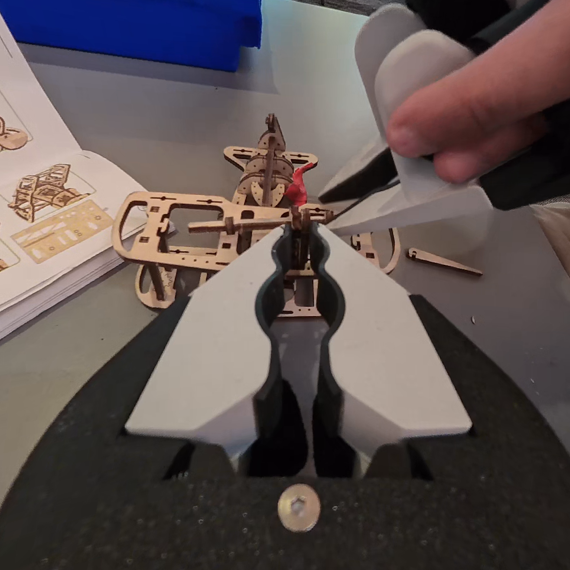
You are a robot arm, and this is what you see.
(1) how far away is point (110, 412) from the camera in this shot
A. 7.0 cm
B. 1.8 cm
C. 14.0 cm
D. 3.5 cm
Solution: A
(2) How far off is point (376, 480) from whoever took this picture?
A. 5.4 cm
B. 8.4 cm
C. 12.9 cm
Solution: A
(3) What's the depth to point (403, 403)?
A. 6.9 cm
B. 3.6 cm
C. 1.9 cm
D. 13.1 cm
Solution: A
(4) Judging by depth only, is point (350, 215) nearer to the viewer than point (323, 173)?
A. Yes
B. No
Solution: A
(5) Give me the range from the camera to point (112, 545).
A. 8.0 cm
B. 5.0 cm
Solution: B
(6) In this picture, how far from the camera is point (85, 208)?
A. 19.3 cm
B. 10.0 cm
C. 72.0 cm
D. 37.3 cm
Solution: A
